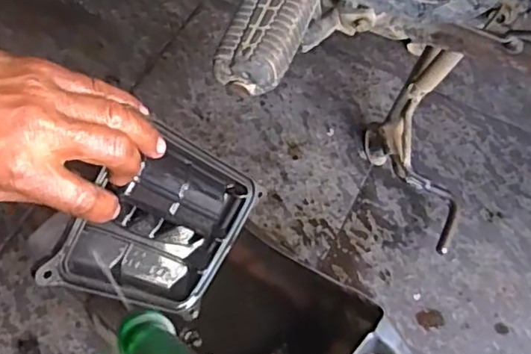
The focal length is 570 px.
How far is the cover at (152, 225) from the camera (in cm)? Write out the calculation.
Edge pixels: (161, 122), (73, 289)
Actual size ≈ 14.1 cm
Size in pixels = √((161 − 73)² + (289 − 122)²) = 189 px
Depth = focal length × actual size ÷ size in pixels = 570 × 14.1 ÷ 189 = 42.5 cm
